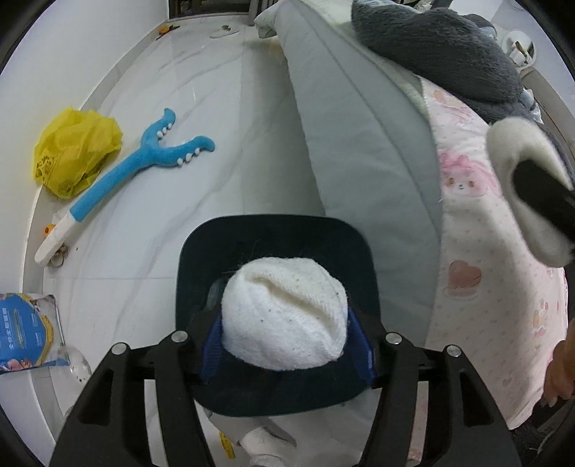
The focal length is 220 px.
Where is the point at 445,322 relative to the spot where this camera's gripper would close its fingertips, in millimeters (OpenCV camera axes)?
(135, 36, 11)

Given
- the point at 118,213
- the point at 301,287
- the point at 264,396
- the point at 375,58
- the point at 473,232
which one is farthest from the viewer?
the point at 118,213

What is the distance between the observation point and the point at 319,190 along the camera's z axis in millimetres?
380

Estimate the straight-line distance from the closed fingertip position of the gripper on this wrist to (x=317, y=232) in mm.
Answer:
158

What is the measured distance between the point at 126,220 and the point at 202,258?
43.1 cm

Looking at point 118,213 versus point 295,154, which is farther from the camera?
point 295,154

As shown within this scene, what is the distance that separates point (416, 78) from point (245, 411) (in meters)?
0.40

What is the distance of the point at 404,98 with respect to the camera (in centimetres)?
18.0

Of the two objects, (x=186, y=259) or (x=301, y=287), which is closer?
(x=301, y=287)

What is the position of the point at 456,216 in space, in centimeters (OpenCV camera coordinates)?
(14.0, -1.8, 14.2)

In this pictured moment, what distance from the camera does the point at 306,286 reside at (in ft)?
0.28

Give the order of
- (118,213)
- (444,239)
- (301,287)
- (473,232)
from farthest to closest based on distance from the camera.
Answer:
1. (118,213)
2. (444,239)
3. (473,232)
4. (301,287)

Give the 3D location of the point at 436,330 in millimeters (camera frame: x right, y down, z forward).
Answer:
(130, 79, 147)

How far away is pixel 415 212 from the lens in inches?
7.23

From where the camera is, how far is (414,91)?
0.17m

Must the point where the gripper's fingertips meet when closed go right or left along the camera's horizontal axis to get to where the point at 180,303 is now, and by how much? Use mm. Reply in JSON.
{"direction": "left", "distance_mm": 107}

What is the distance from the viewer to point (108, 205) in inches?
19.09

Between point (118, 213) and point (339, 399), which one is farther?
point (118, 213)

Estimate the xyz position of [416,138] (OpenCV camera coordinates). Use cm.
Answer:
(12.9, -9.9, 17.6)

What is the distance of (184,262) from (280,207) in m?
0.38

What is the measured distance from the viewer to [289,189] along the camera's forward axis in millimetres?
595

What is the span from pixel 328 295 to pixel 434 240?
13.6cm

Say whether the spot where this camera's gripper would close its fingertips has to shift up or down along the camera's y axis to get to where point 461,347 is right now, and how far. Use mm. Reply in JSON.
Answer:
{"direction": "down", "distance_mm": 55}

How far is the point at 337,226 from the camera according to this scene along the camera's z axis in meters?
0.26

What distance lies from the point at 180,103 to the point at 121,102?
32.7 centimetres

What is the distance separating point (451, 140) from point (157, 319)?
59.9 centimetres

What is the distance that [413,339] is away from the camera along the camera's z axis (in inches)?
6.71
